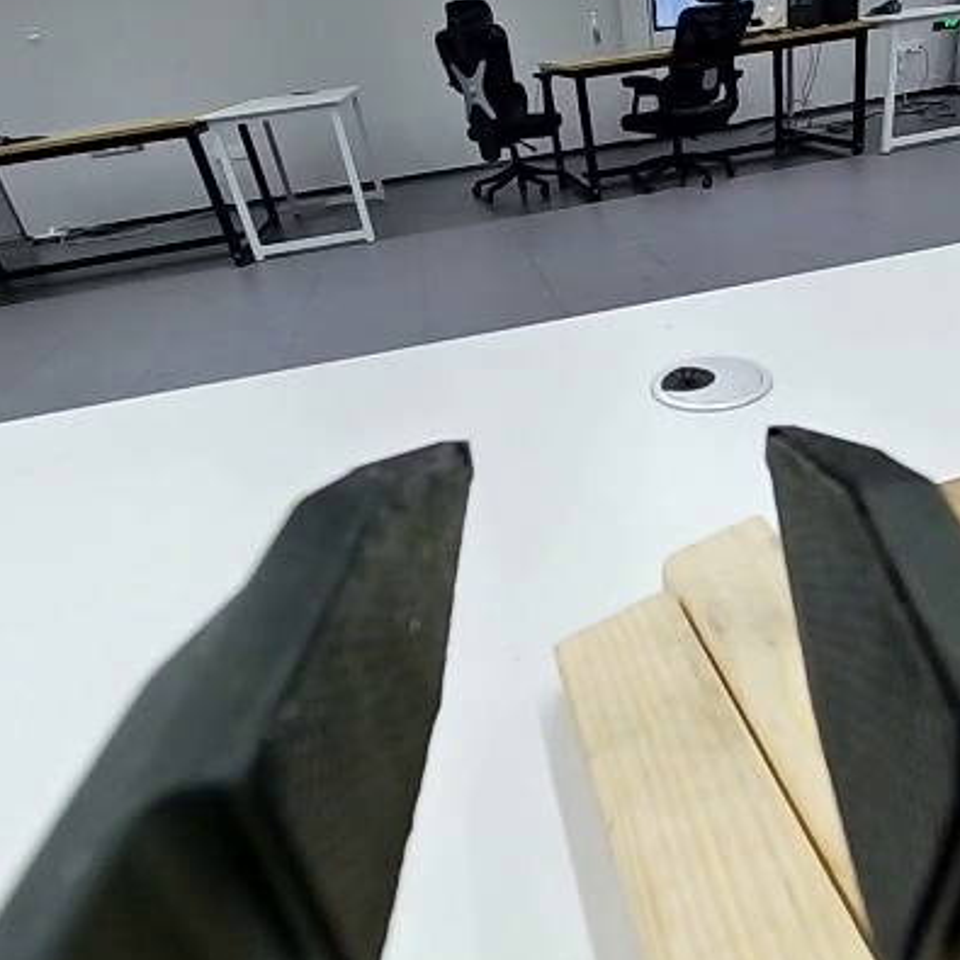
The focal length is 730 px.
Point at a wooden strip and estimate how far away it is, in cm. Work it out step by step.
Position in the image: (725, 881)
Endpoints: (615, 859), (772, 777)
Apparent size = sqrt((772 - 615)^2 + (859 - 777)^2) = 177 px
True size: about 3.7 cm
Distance from the camera = focal length * true size / apparent size = 730 * 3.7 / 177 = 15.3 cm
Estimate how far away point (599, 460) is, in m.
0.33
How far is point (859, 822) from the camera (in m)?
0.07
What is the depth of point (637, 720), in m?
0.18
